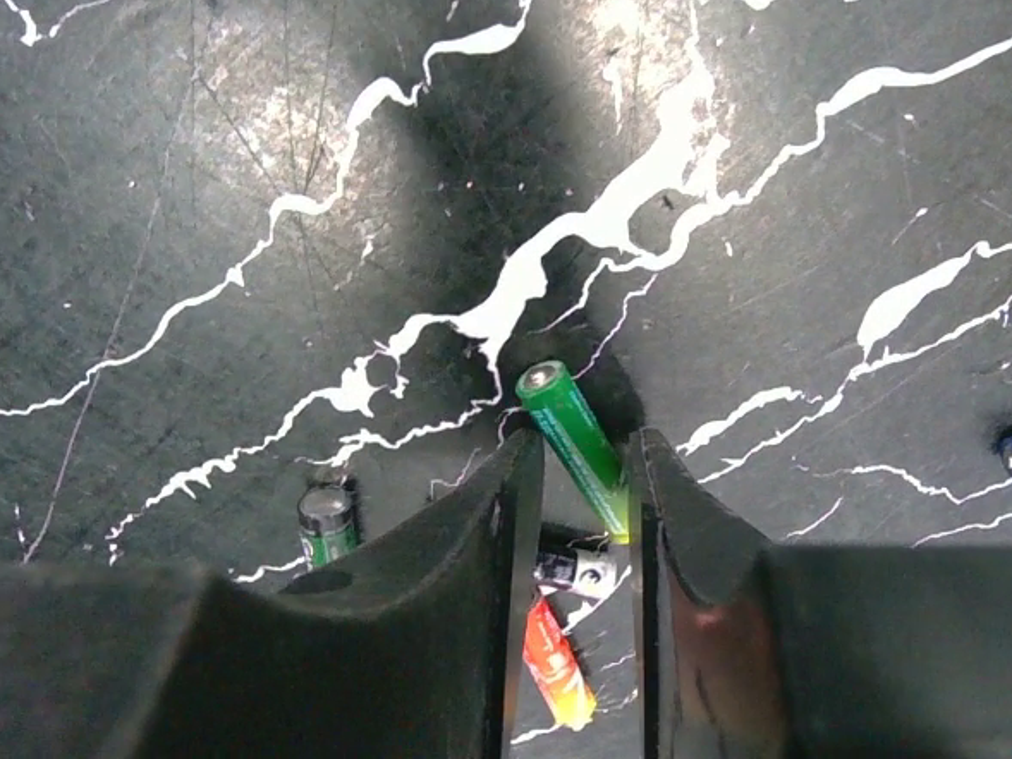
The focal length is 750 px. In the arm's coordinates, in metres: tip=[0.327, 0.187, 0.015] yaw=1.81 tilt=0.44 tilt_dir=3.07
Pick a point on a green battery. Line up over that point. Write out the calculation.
Green battery: at (550, 397)
Where the gripper would land: (580, 442)
Offset right in the picture ≈ -0.006 m
Offset up in the picture ≈ 0.013 m
Picture right, in the arm's axes = (cos(yaw), sin(yaw)) = (cos(1.81), sin(1.81)) = (-0.237, 0.972)
Picture up, in the arm's axes = (-sin(yaw), cos(yaw)) = (-0.972, -0.237)
Move = offset right * picture right + offset up * picture up = -0.006 * (-0.237, 0.972) + 0.013 * (-0.972, -0.237) = (-0.011, -0.009) m
Goal = tip + move = (0.327, 0.187) + (-0.011, -0.009) = (0.316, 0.178) m
Distance to move = sqrt((-0.011)^2 + (-0.009)^2) = 0.014 m
Lined up already (within 0.02 m)? 0.014 < 0.02, so yes
